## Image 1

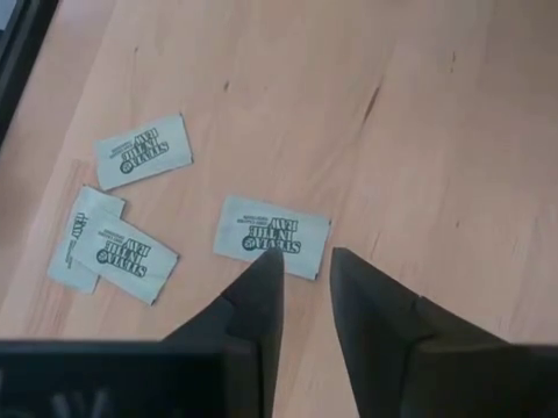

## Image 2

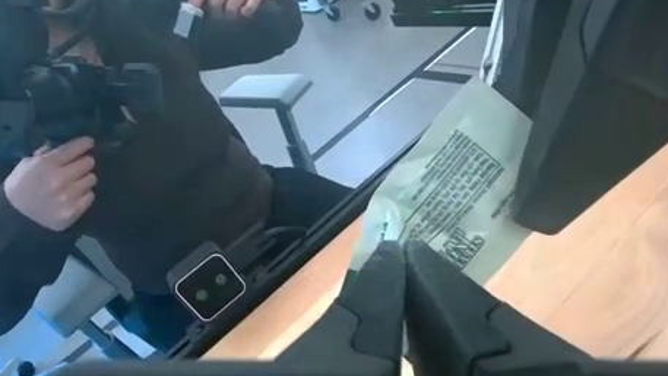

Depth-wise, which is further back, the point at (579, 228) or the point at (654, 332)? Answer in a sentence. Comparing the point at (579, 228) with the point at (654, 332), the object at greater depth is the point at (579, 228).
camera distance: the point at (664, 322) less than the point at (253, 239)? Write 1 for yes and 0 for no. 1
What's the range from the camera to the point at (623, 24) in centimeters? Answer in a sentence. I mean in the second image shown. Looking through the camera, the point at (623, 24) is about 8.9 centimeters away.
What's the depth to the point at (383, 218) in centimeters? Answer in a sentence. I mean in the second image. From the look of it, the point at (383, 218) is 11.2 centimeters from the camera.
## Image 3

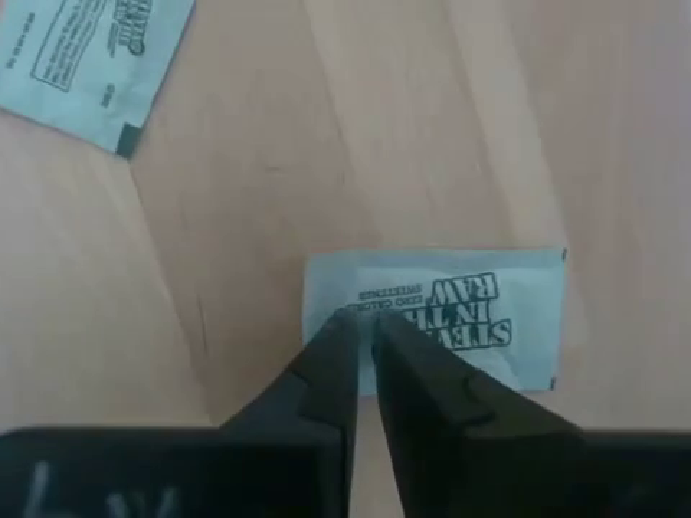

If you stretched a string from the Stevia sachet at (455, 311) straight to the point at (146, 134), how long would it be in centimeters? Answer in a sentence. The Stevia sachet at (455, 311) and the point at (146, 134) sit about 7.7 centimeters from each other.
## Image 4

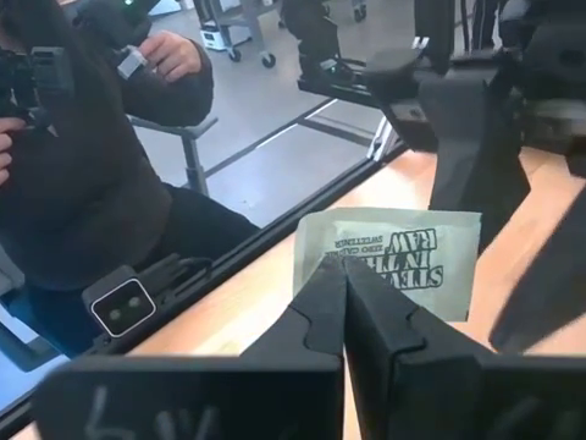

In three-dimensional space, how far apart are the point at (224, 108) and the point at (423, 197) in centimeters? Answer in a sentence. The straight-line distance between the point at (224, 108) and the point at (423, 197) is 311.2 centimeters.
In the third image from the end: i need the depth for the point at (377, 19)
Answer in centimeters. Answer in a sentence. The camera sees the point at (377, 19) at a depth of 385.0 centimeters.
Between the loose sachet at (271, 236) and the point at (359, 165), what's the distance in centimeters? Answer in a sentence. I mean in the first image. The estimated distance from the point at (359, 165) to the loose sachet at (271, 236) is 6.4 centimeters.
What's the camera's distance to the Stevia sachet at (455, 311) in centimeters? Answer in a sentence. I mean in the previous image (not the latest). The distance between the camera and the Stevia sachet at (455, 311) comes out to 10.7 centimeters.
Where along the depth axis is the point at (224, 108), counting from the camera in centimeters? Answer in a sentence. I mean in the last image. The estimated depth of the point at (224, 108) from the camera is 330.6 centimeters.
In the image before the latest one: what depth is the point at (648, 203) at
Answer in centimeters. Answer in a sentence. The camera sees the point at (648, 203) at a depth of 11.5 centimeters.
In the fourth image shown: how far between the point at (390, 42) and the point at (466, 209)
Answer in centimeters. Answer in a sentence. In the real scene, the point at (390, 42) and the point at (466, 209) are separated by 376.1 centimeters, point to point.
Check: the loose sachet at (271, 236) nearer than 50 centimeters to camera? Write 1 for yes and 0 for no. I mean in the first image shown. 1
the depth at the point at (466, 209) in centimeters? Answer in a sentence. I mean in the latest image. The distance between the lens and the point at (466, 209) is 13.4 centimeters.
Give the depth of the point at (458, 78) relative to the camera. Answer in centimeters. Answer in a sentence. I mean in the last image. The point at (458, 78) has a depth from the camera of 14.0 centimeters.
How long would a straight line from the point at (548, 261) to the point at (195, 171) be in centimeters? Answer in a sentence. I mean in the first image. The distance separating the point at (548, 261) and the point at (195, 171) is roughly 19.8 centimeters.
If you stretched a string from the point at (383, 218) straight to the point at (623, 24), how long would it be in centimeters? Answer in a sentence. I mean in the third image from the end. Measured point to point, the point at (383, 218) and the point at (623, 24) are 6.3 centimeters apart.
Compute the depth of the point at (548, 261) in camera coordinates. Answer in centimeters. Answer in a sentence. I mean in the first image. Relative to the camera, the point at (548, 261) sits at a depth of 19.6 centimeters.
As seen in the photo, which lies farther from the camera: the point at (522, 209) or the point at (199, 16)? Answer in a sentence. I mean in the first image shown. In terms of distance to the camera, between the point at (522, 209) and the point at (199, 16) the larger belongs to the point at (199, 16).
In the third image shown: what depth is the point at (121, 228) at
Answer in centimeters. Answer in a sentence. The range from the camera to the point at (121, 228) is 9.3 centimeters.
